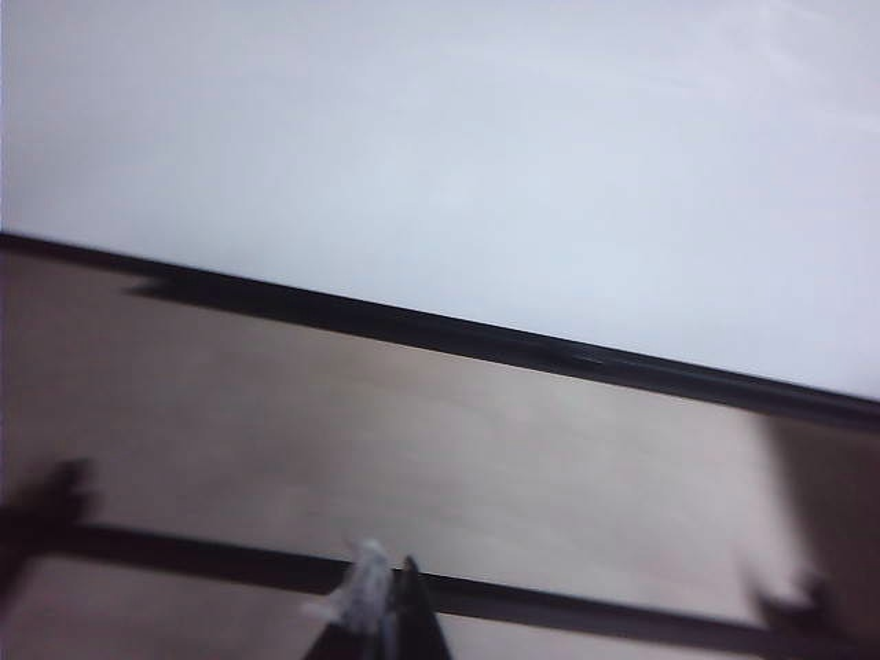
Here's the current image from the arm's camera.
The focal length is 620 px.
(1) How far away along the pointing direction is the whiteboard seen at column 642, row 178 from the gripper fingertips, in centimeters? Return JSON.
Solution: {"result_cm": 33.1}
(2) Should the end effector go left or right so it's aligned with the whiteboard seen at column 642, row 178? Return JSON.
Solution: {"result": "right"}
